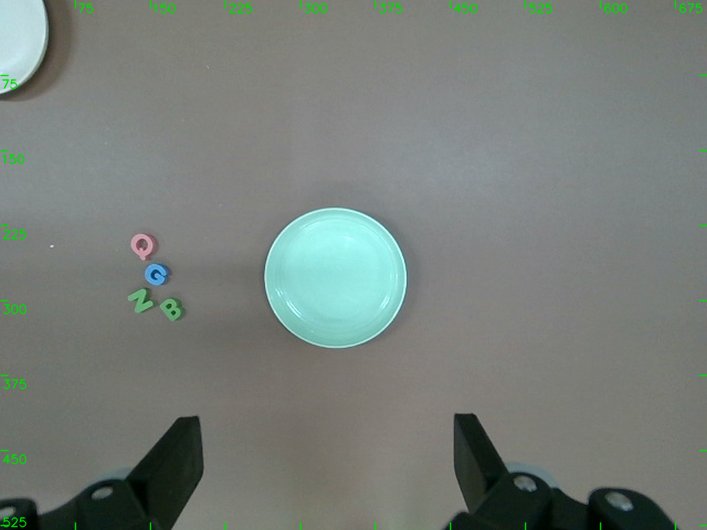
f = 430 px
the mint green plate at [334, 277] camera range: 616 mm
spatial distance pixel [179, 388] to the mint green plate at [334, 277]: 298 mm
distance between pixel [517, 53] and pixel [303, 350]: 510 mm
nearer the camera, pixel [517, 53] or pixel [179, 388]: pixel [517, 53]
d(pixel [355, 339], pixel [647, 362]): 426 mm
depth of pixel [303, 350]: 637 mm
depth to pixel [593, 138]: 576 mm
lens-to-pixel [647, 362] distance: 613 mm
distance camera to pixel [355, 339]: 609 mm
